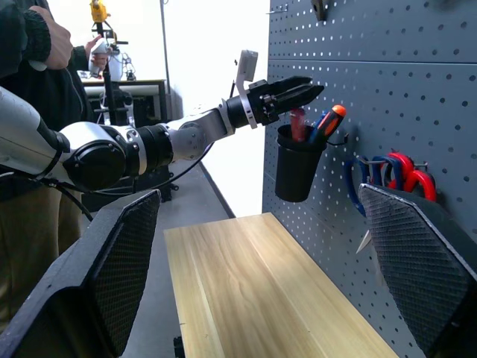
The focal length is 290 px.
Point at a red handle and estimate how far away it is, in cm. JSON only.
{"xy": [298, 123], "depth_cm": 43.8}
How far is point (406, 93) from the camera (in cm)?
34.9
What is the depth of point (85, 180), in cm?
33.4
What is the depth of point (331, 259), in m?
0.572
